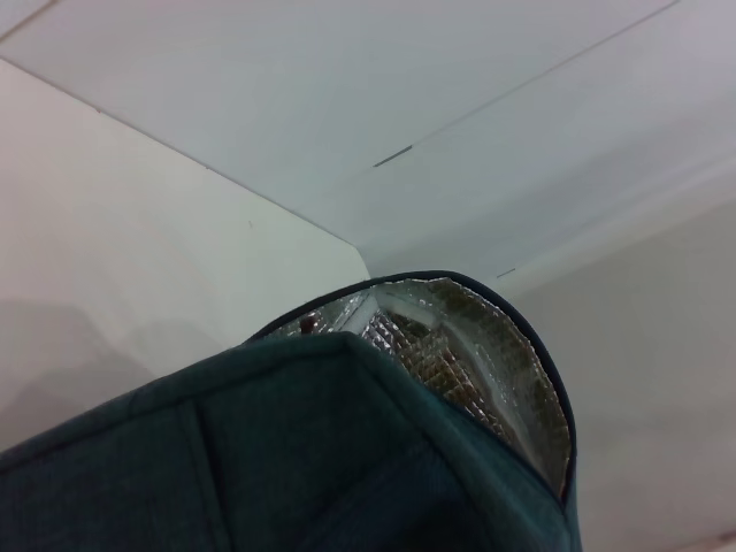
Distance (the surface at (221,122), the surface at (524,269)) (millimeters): 955
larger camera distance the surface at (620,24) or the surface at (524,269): surface at (524,269)
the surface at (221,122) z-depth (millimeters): 536
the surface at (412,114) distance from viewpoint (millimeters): 631
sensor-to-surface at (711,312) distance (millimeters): 1463
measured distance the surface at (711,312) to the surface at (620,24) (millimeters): 1026
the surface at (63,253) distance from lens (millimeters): 377
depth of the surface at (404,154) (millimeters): 705
